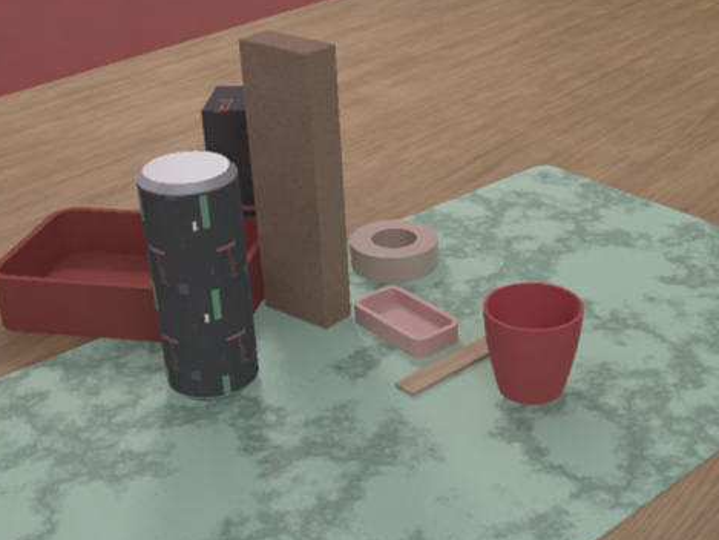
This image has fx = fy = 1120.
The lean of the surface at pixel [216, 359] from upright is 0°.
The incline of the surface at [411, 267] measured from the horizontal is 90°.
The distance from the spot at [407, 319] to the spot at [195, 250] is 0.167 m.
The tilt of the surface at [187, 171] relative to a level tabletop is 0°.
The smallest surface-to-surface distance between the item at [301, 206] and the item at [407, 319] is 0.005 m.
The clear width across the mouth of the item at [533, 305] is 0.052 m.
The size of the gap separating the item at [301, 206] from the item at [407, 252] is 0.045 m.
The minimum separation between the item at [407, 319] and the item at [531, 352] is 0.042 m.
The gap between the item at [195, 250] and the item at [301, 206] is 0.055 m.
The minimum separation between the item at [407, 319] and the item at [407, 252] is 0.029 m.
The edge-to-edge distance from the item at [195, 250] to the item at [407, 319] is 0.076 m.
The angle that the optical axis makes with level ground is 27°.
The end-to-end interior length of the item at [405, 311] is 0.062 m.
